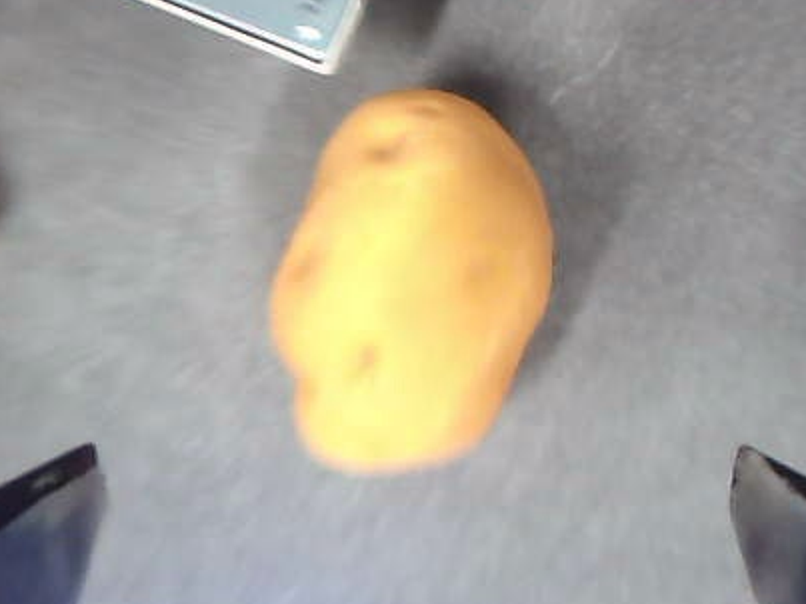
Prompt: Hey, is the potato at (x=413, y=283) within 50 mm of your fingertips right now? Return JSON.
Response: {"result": false}

